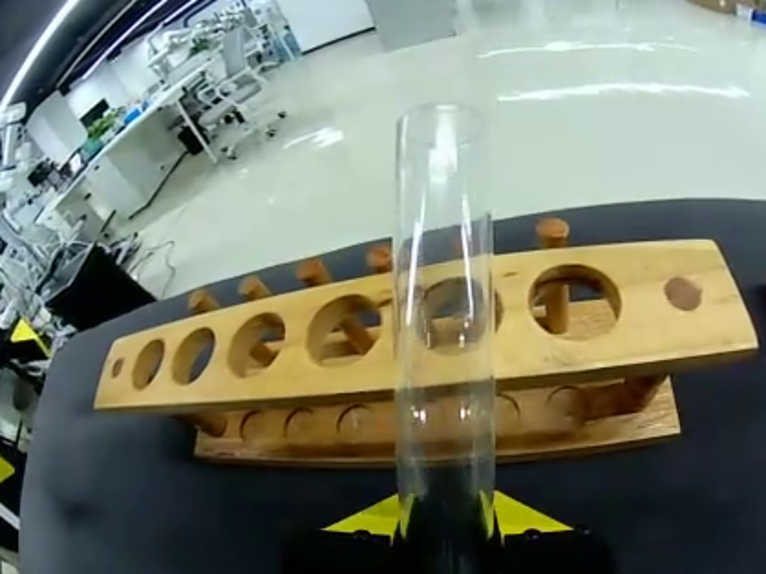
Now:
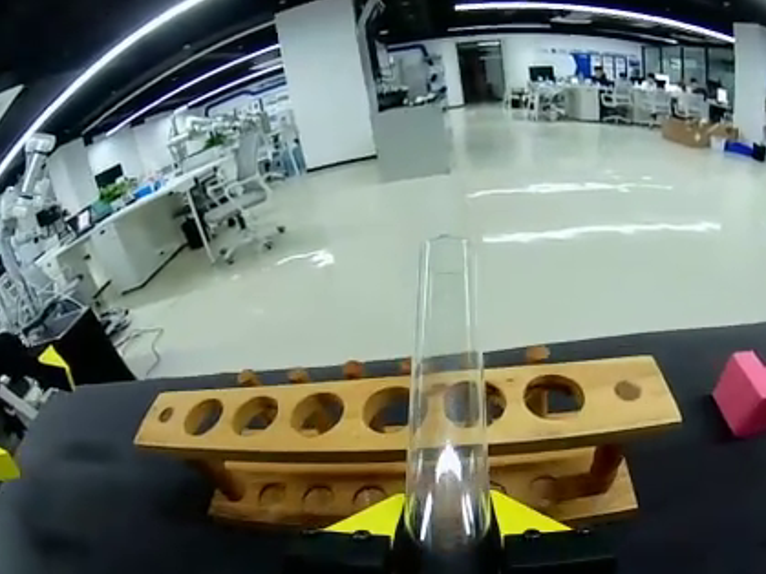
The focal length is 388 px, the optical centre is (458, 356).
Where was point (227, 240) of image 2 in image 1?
[227, 137]
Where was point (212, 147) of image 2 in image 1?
[197, 53]
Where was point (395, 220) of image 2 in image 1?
[402, 87]
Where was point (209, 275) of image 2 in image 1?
[214, 175]
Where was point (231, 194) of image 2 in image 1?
[224, 93]
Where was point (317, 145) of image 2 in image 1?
[308, 29]
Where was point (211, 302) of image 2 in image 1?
[219, 201]
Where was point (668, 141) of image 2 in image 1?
[690, 4]
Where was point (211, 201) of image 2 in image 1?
[204, 105]
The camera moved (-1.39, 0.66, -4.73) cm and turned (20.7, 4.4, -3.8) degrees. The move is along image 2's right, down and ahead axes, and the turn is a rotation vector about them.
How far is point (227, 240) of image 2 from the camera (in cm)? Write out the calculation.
Same point in image 1: (227, 137)
Lens distortion: too large to triangulate
Estimated depth ≈ 276.6 cm
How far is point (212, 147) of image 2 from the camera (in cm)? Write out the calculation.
Same point in image 1: (197, 53)
Lens distortion: too large to triangulate
Estimated depth ≈ 311.2 cm
